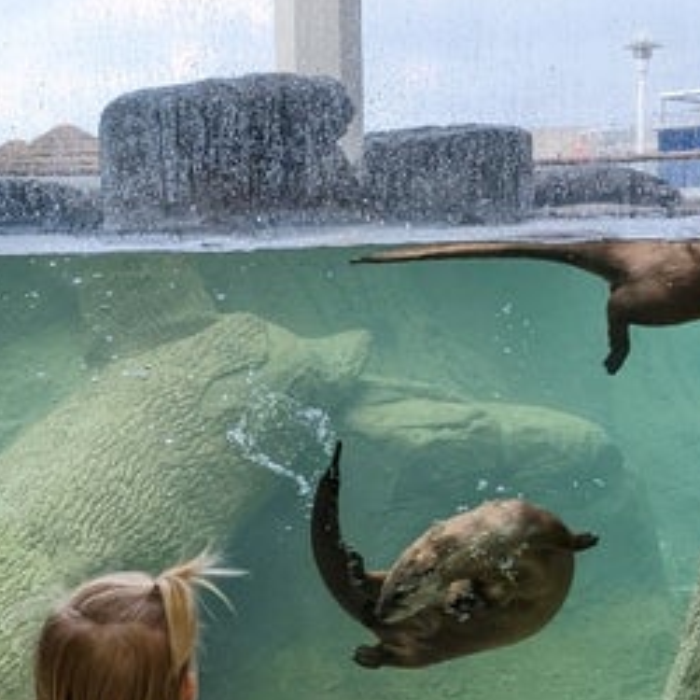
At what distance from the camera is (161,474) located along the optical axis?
10.4ft

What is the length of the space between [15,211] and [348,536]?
865 millimetres

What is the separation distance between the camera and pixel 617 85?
9.57 ft

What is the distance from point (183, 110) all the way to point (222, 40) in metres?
0.14

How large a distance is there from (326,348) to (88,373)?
0.47 meters

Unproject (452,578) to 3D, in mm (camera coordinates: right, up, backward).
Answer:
(192, -428, -3029)

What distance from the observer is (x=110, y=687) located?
1780 mm

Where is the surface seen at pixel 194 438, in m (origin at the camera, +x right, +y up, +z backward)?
(-0.30, -0.17, -3.16)

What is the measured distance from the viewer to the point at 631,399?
3175 millimetres

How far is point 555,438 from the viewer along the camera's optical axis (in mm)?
3164

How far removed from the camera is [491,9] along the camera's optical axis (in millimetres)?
2919

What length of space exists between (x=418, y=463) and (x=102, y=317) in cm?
66

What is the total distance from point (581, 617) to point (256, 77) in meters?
1.21

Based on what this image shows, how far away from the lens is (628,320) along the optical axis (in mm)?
3025

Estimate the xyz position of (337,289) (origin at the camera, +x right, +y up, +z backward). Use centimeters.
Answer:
(-2, 11, -306)

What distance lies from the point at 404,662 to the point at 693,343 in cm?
83

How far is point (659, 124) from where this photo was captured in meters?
2.92

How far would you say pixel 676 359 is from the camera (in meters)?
3.15
